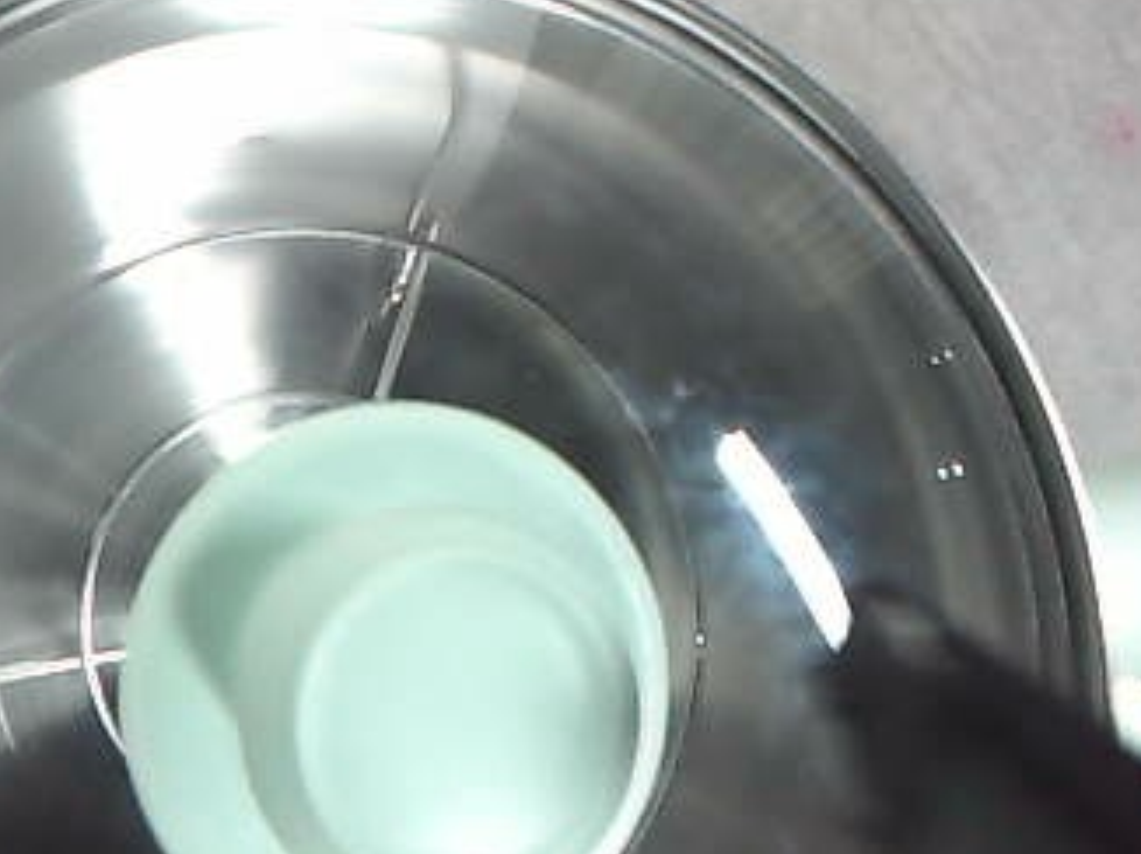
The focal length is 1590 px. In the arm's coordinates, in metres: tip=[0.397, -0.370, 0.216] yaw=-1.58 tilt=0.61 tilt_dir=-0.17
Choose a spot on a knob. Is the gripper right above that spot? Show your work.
Knob: at (393, 680)
Where the gripper would land: (389, 639)
Gap right in the image: about 0.000 m
Gap up in the image: about -0.003 m
Image right, in the arm's axes = (cos(yaw), sin(yaw)) = (cos(-1.58), sin(-1.58)) = (-0.009, -1.000)
Image up, in the arm's axes = (-sin(yaw), cos(yaw)) = (1.000, -0.009)
Move = gap right * image right + gap up * image up = 0.000 * (-0.009, -1.000) + (-0.003) * (1.000, -0.009) = (-0.003, 0.000) m
Target = tip + move = (0.397, -0.370) + (-0.003, 0.000) = (0.394, -0.370) m
Distance to move = sqrt((-0.003)^2 + 0.000^2) = 0.003 m
Lined up (within 0.02 m)? 0.003 < 0.02, so yes
